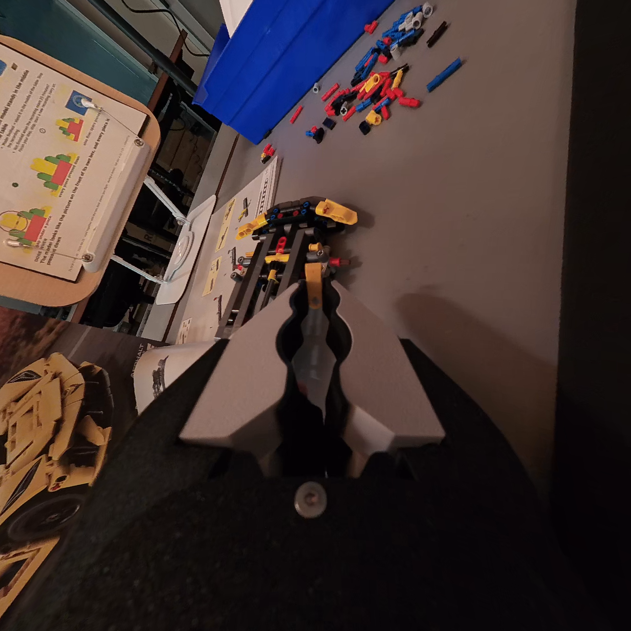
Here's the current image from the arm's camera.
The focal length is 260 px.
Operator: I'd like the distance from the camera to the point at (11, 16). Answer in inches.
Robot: 109.3
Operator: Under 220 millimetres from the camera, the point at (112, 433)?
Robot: no
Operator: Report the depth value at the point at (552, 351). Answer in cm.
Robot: 10.8
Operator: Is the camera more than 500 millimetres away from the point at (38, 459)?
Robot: no
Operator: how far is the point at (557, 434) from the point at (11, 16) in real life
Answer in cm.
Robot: 529.4
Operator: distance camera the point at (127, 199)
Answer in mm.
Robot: 401
